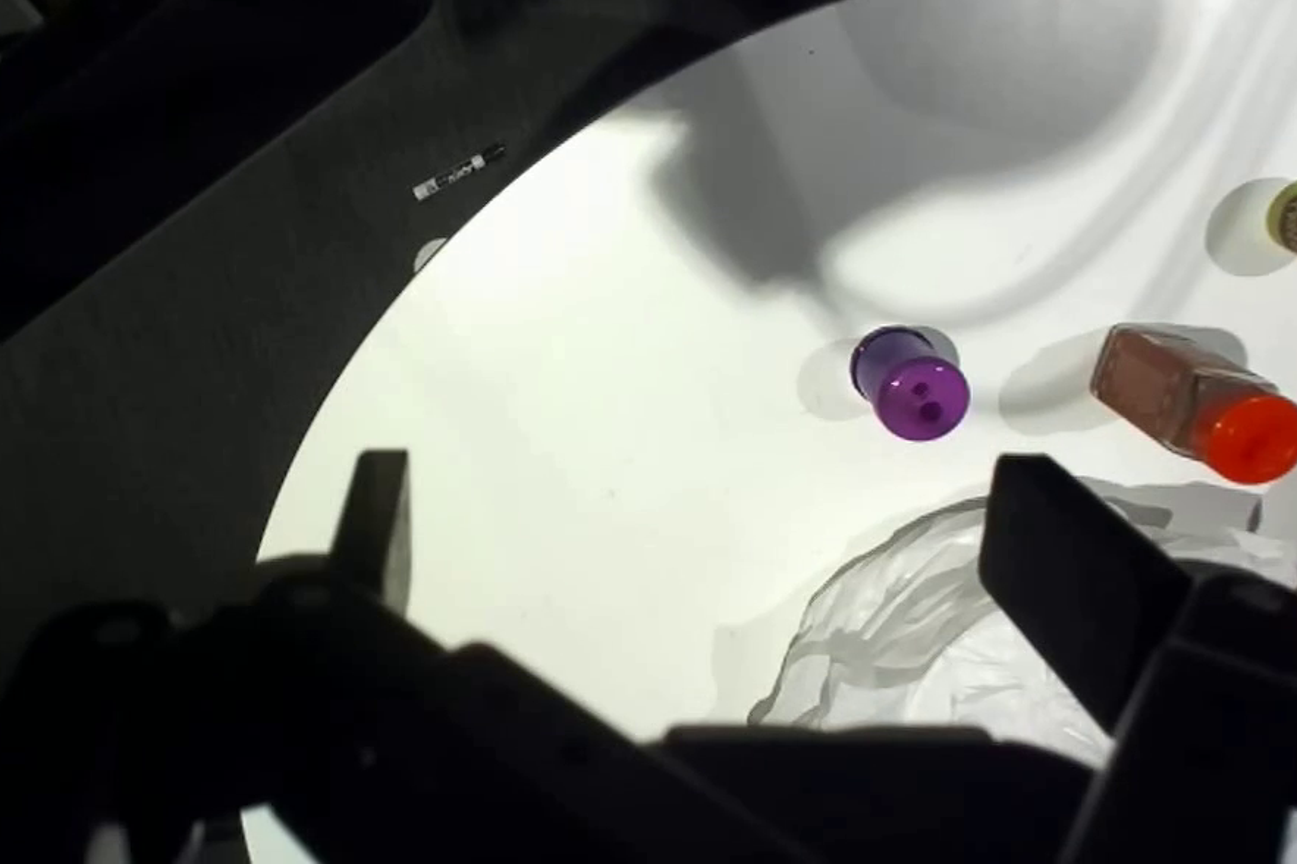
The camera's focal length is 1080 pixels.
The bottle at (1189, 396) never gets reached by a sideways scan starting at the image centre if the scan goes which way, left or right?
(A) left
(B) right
A
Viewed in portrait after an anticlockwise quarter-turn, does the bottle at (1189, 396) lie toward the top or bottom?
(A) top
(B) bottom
A
